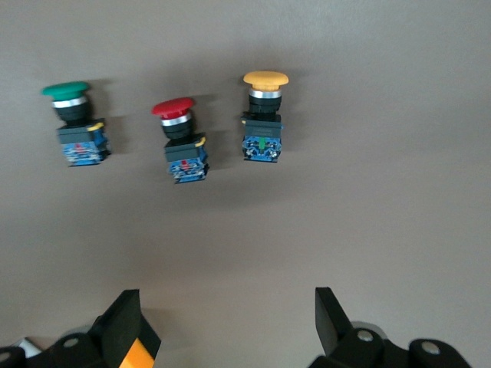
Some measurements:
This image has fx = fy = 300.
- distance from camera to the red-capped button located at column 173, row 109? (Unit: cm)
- approx. 26.5 cm
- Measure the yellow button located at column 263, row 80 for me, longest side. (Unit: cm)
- approx. 3.7 cm
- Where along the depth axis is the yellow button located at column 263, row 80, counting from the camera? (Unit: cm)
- approx. 25.1 cm
